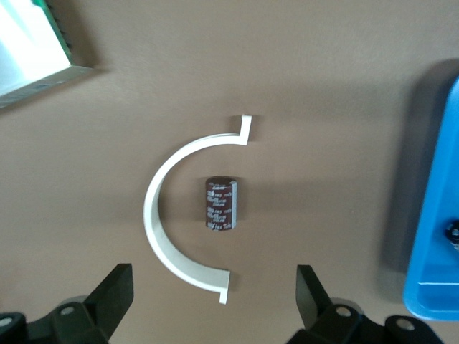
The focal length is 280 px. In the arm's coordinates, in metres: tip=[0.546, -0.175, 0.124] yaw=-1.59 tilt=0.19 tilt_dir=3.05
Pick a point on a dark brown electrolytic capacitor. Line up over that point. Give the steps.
Dark brown electrolytic capacitor: pixel (220, 204)
Going straight down, the gripper lands at: (221, 213)
Gap right in the picture ~ -0.001 m
Gap up in the picture ~ 0.009 m
Picture right, in the arm's axes = (cos(yaw), sin(yaw)) = (cos(-1.59), sin(-1.59)) = (-0.019, -1.000)
Picture up, in the arm's axes = (-sin(yaw), cos(yaw)) = (1.000, -0.019)
Move = gap right * picture right + gap up * picture up = -0.001 * (-0.019, -1.000) + 0.009 * (1.000, -0.019) = (0.009, 0.001) m
Target = tip + move = (0.546, -0.175) + (0.009, 0.001) = (0.555, -0.174) m
Distance to move = sqrt(0.009**2 + 0.001**2) = 0.009 m
Lined up before moving (within 0.02 m)? 0.009 < 0.02, so yes
